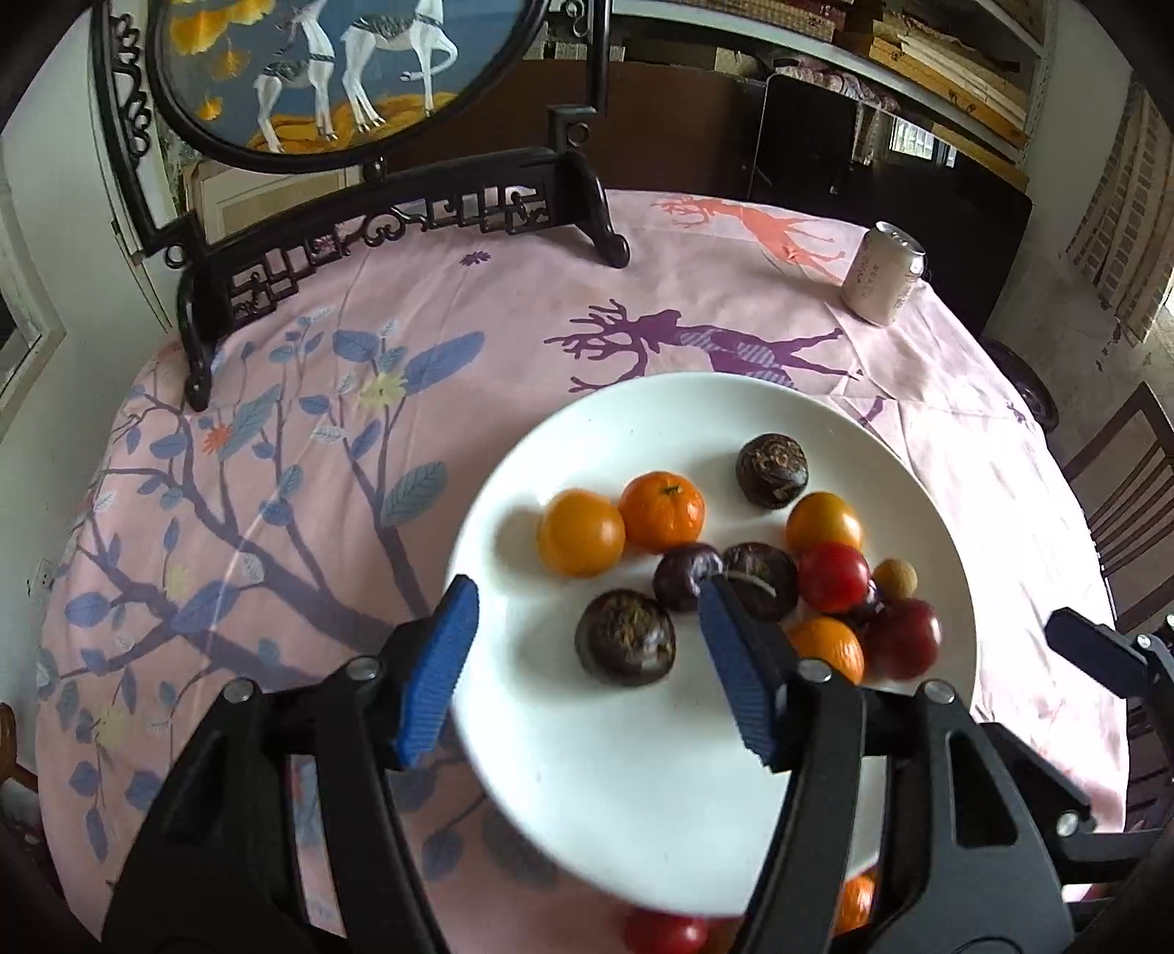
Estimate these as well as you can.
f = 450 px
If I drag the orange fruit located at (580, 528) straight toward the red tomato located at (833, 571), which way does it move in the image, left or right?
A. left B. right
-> B. right
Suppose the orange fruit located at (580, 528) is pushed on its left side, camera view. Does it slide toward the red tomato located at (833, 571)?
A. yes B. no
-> A. yes
